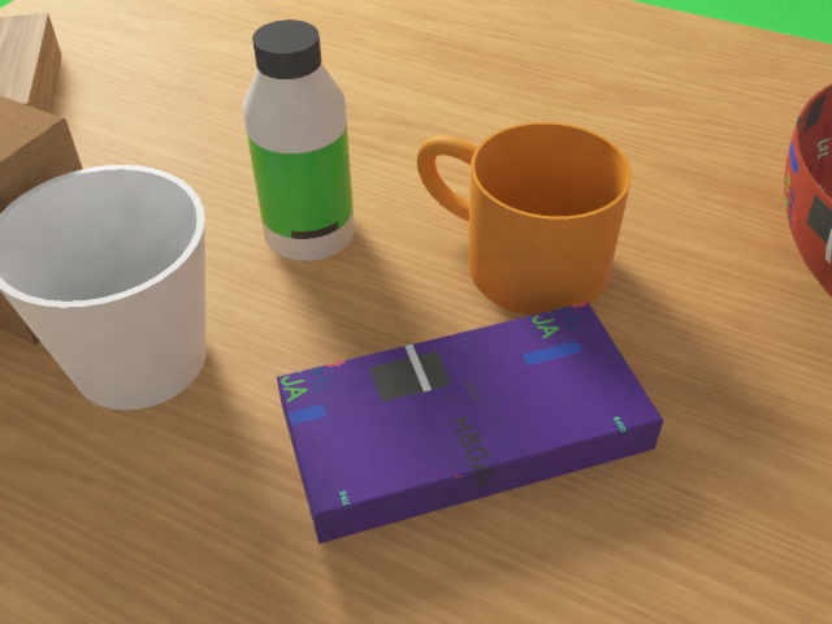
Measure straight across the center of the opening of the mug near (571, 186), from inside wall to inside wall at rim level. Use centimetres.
about 7.1 centimetres
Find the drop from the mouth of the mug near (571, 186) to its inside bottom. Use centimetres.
about 6.1 centimetres
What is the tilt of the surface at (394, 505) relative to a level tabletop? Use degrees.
about 90°
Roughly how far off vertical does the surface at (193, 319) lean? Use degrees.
about 9°
